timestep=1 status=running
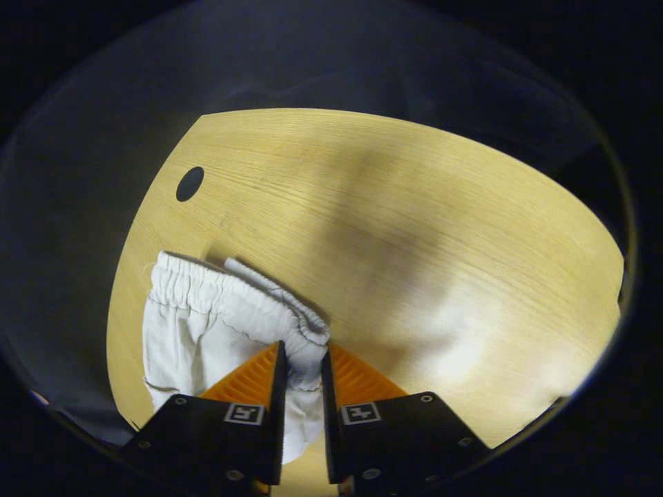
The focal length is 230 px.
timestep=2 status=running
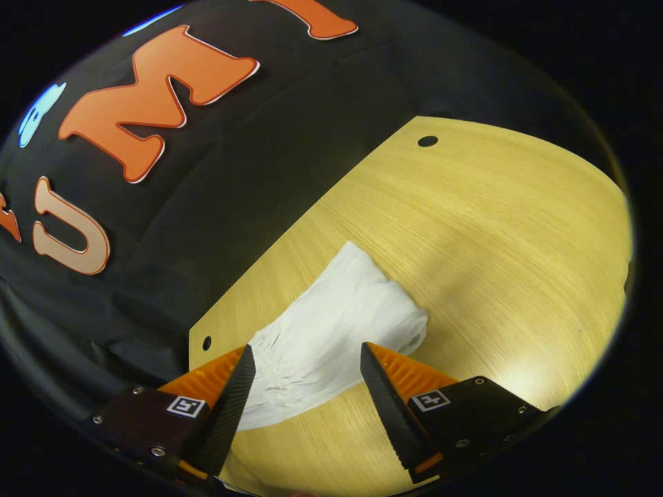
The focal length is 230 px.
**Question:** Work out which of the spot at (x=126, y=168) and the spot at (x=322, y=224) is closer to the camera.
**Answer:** The nearer one is the spot at (x=126, y=168).

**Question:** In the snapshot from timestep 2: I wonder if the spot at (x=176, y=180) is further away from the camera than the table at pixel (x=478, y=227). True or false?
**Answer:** True.

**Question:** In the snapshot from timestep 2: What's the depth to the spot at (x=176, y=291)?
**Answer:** Approximately 521 mm.

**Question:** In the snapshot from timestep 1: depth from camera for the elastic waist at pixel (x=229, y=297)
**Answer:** I'd say 146 mm.

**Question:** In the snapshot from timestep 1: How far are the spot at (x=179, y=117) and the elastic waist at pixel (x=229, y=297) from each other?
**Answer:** Around 372 mm, point to point.

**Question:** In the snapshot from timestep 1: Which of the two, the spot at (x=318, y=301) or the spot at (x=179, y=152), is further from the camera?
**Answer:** Looks like the spot at (x=179, y=152).

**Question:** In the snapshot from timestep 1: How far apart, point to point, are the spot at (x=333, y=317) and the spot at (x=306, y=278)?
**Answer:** It's about 38 mm.

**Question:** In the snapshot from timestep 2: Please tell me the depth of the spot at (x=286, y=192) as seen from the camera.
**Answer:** It's 495 mm away.

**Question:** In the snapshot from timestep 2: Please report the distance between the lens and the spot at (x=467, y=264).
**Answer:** It's about 265 mm away.

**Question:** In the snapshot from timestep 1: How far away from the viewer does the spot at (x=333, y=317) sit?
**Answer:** Its depth is about 150 mm.

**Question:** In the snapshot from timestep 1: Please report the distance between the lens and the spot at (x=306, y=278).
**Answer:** That's 162 mm.

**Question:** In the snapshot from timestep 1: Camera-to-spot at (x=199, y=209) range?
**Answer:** Close to 216 mm.

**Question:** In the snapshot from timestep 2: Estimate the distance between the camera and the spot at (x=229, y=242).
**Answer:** Close to 514 mm.

